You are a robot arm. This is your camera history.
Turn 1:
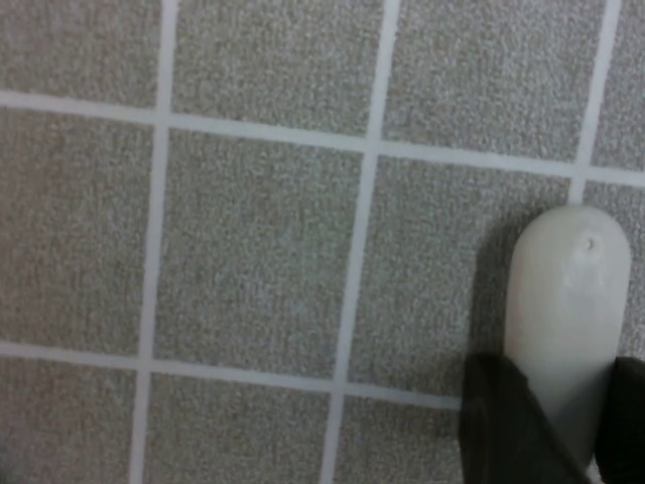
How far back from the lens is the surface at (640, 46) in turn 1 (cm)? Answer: 11.5 cm
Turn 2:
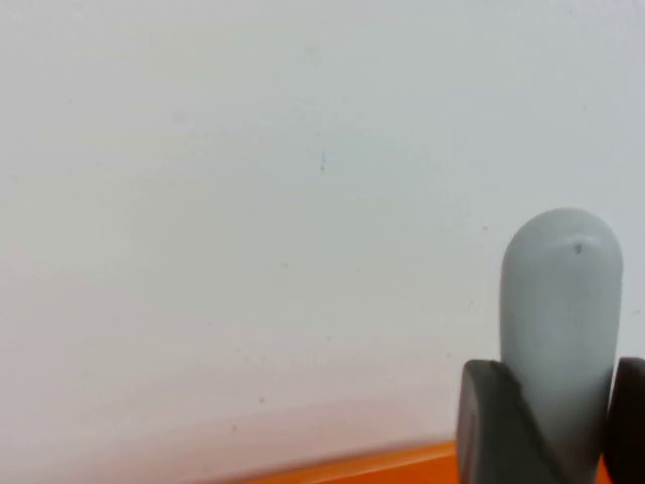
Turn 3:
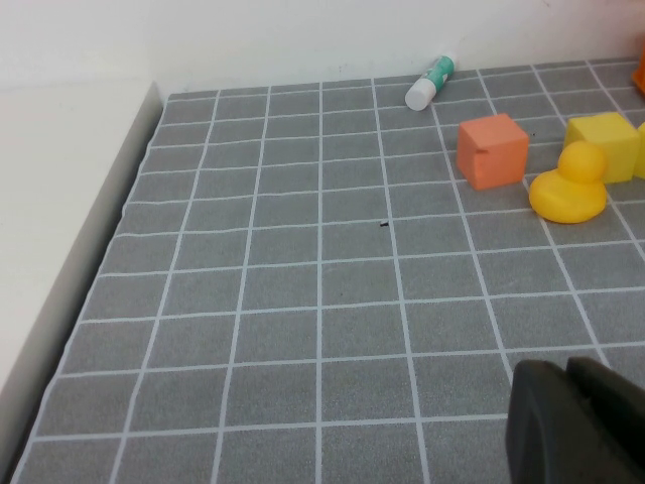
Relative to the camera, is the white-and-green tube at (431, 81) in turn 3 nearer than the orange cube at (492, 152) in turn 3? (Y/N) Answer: N
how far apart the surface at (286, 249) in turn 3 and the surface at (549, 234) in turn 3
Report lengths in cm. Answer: 18.0 cm
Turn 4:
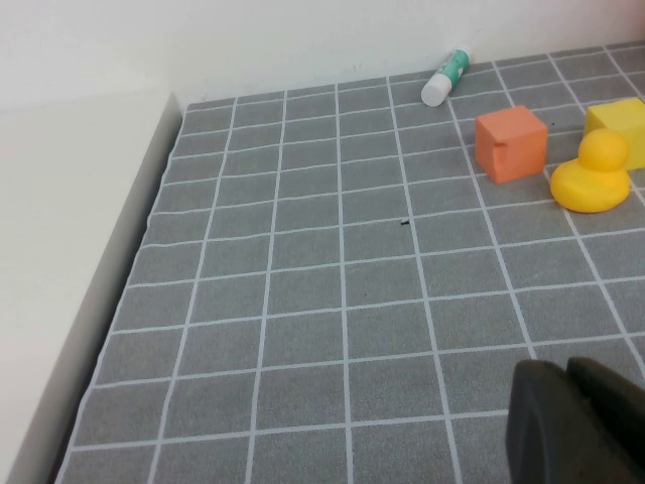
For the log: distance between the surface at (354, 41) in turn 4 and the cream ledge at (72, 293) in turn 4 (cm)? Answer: 36.8 cm
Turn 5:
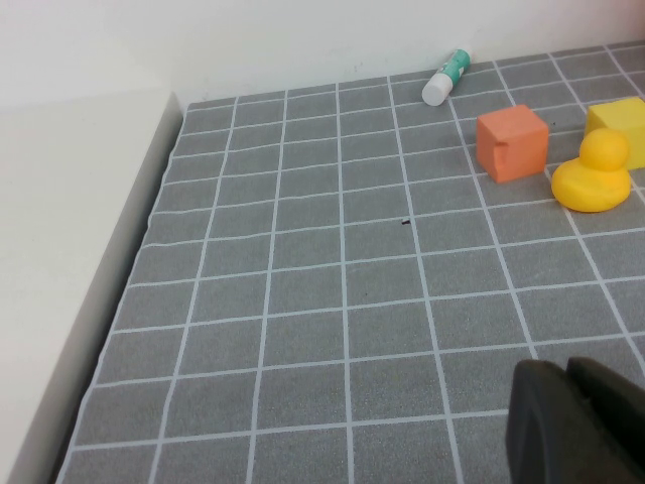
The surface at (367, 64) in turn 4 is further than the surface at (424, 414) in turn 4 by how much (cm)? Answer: 31.1 cm
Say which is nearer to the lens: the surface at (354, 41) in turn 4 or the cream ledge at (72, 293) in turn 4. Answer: the cream ledge at (72, 293) in turn 4
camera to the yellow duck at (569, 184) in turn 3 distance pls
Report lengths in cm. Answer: 41.3 cm
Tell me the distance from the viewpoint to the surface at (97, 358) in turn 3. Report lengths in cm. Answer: 37.1 cm
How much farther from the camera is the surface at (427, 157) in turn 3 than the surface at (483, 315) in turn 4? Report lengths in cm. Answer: 14.3 cm
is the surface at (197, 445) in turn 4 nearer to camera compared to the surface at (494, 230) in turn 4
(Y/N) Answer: Y
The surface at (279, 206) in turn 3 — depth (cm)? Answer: 47.4 cm
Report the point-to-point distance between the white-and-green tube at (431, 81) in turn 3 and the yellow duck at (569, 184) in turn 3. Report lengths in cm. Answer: 21.0 cm
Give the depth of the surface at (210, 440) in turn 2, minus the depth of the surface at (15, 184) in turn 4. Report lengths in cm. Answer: -32.4 cm
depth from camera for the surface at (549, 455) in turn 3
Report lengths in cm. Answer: 8.0 cm
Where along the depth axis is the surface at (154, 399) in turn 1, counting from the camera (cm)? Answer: 13.3 cm
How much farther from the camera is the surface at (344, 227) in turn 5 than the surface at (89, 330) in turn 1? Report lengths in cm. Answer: 32.0 cm
